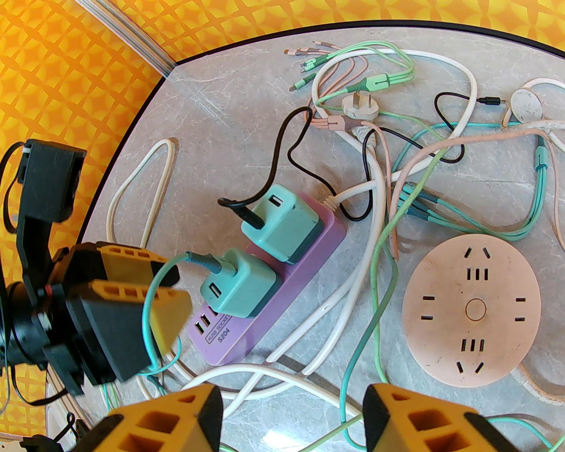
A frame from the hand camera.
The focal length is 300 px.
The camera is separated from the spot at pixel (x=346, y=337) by 21.4cm.
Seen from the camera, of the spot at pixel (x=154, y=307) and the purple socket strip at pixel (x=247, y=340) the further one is the purple socket strip at pixel (x=247, y=340).
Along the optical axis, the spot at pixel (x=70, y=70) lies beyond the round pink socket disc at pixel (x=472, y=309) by 23.3cm.
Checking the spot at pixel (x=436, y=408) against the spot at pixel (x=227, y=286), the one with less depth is the spot at pixel (x=436, y=408).
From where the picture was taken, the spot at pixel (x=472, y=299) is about 15.6cm away.
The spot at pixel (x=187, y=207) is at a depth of 34.3cm.
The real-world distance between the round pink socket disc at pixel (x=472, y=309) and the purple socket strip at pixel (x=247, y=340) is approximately 17.0cm.
